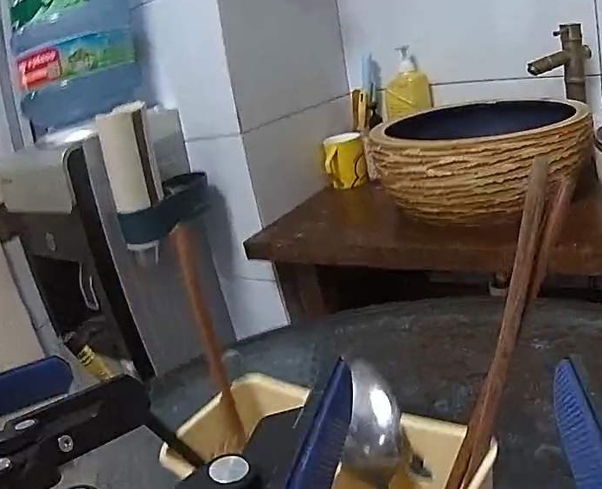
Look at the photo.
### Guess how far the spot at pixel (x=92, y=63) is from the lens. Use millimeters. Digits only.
884

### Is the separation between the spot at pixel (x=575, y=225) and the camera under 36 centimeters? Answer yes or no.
no

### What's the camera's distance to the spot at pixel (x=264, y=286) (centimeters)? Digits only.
108.6

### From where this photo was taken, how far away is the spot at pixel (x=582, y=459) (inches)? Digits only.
3.5

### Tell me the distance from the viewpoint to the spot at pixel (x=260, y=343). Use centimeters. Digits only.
62.3

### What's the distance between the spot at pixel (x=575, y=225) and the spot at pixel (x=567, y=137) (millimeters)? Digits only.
133

